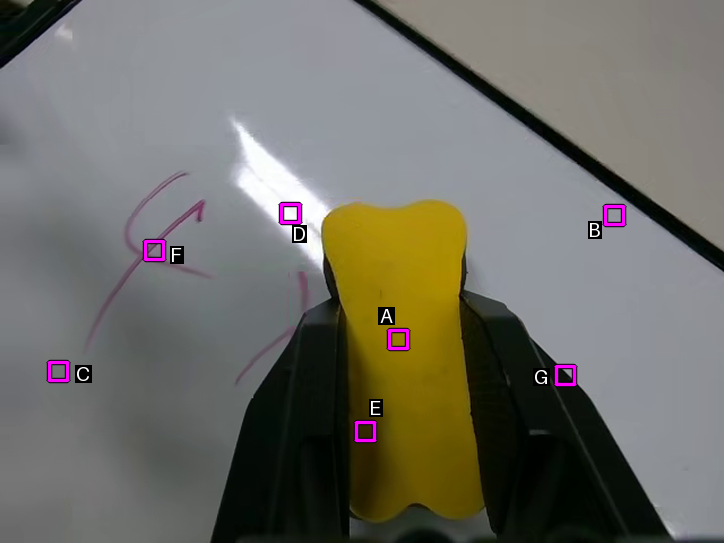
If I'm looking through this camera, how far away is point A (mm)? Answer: around 92 millimetres
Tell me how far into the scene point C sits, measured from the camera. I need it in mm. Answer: around 132 millimetres
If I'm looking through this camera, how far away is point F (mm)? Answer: around 140 millimetres
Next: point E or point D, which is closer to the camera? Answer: point E
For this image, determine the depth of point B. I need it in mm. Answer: around 131 millimetres
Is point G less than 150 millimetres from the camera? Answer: yes
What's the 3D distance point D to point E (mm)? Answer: around 76 millimetres
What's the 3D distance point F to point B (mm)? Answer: around 141 millimetres
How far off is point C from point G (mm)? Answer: around 138 millimetres
